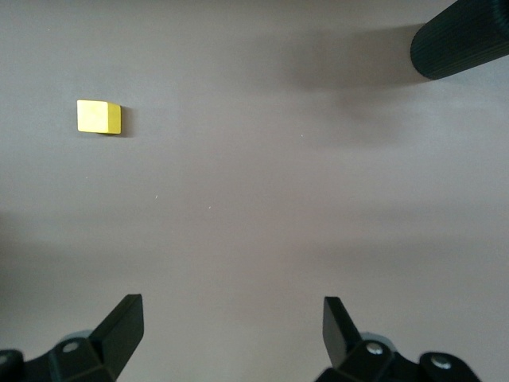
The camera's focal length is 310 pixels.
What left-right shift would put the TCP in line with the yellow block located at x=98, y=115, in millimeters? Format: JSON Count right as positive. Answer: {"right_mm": -237}
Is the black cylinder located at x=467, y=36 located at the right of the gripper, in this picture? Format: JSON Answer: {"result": true}
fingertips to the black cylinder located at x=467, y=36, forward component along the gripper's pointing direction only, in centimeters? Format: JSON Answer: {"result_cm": 22.6}
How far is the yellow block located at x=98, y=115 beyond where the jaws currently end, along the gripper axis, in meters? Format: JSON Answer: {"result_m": 0.342}
